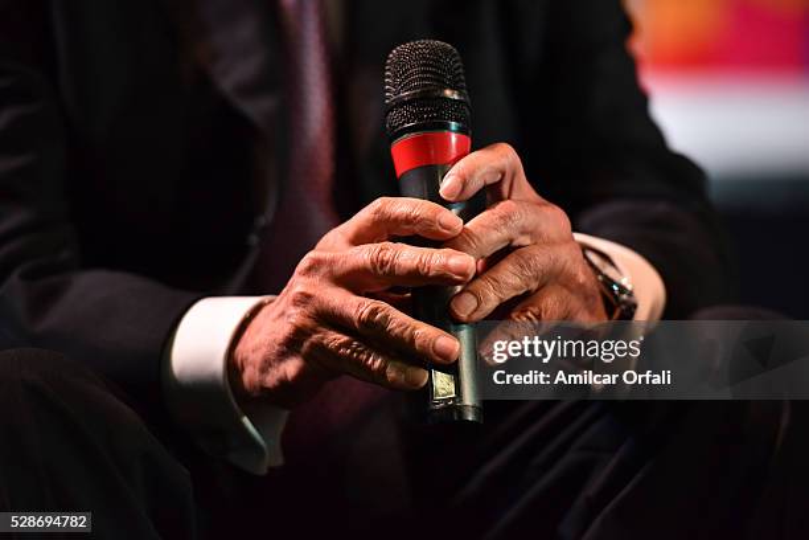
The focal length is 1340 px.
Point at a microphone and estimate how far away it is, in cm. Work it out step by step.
Location: (422, 175)
Edges: (419, 40), (454, 421)
Size in pixels = sqrt((454 - 419)^2 + (421 - 40)^2) = 383 px
Real size: about 20.7 cm
Distance = focal length * real size / size in pixels = 1340 * 20.7 / 383 = 72.4 cm
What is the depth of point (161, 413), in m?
0.877
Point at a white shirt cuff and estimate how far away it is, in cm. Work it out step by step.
Location: (213, 387)
Edges: (192, 306), (249, 471)
Size in pixels = sqrt((249 - 192)^2 + (471 - 306)^2) = 175 px
Real size: about 11.3 cm
Distance = focal length * real size / size in pixels = 1340 * 11.3 / 175 = 86.5 cm
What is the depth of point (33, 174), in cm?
98.1
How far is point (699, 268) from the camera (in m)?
1.039
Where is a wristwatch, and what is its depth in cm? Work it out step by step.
Location: (611, 285)
Edges: (588, 246), (631, 319)
Size in pixels = sqrt((631 - 588)^2 + (319 - 246)^2) = 85 px
Real size: about 5.5 cm
Distance = focal length * real size / size in pixels = 1340 * 5.5 / 85 = 86.7 cm
